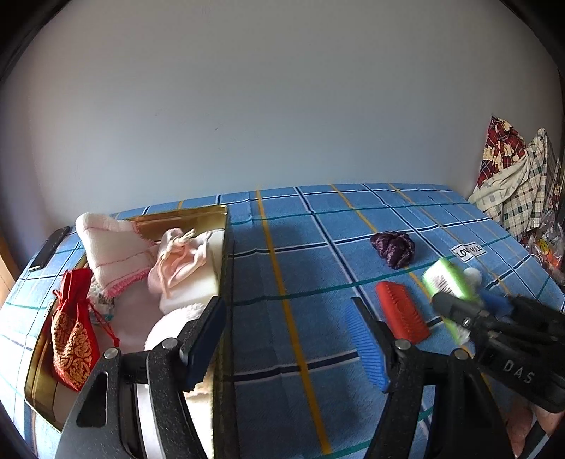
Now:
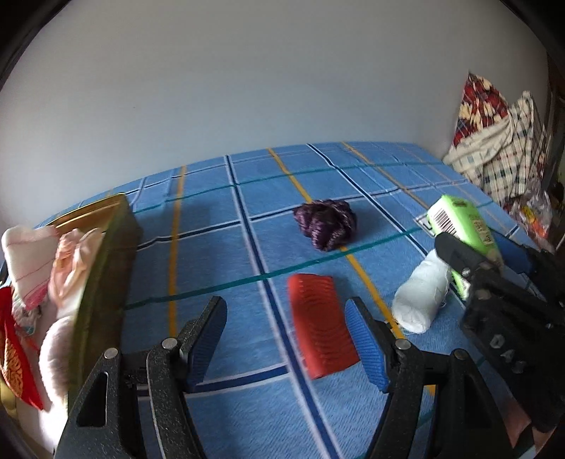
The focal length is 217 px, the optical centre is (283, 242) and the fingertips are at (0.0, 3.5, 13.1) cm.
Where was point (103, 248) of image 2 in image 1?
[225, 249]
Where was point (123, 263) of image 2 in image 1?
[232, 266]
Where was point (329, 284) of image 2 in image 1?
[404, 290]
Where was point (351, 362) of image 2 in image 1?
[424, 336]
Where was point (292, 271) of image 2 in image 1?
[376, 281]
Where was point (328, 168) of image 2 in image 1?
[383, 206]
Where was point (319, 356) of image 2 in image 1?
[407, 332]
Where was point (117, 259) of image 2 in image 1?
[228, 261]
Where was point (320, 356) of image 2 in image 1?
[408, 332]
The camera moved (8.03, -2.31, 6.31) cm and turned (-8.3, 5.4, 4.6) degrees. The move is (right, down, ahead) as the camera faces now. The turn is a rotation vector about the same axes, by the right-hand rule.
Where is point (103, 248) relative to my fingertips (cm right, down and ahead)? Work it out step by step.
Match in image 1: (225, 249)
Lens distortion: too large to triangulate
Depth ~ 14.1 cm
Right of the camera ~ -15.6 cm
Down from the camera ~ 0.5 cm
From the fingertips = (right, down, depth) - fingertips = (-15.6, 0.5, 14.1) - (0.0, 3.5, 13.1) = (-15.6, -3.0, 1.0) cm
If I closed now, would that point be between the fingertips? no
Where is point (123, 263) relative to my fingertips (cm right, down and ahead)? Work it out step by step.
Match in image 1: (232, 266)
Lens distortion: too large to triangulate
Depth ~ 17.1 cm
Right of the camera ~ -15.8 cm
Down from the camera ~ 2.1 cm
From the fingertips = (right, down, depth) - fingertips = (-15.8, 2.1, 17.1) - (0.0, 3.5, 13.1) = (-15.8, -1.4, 4.0) cm
If I closed now, would that point be between the fingertips? no
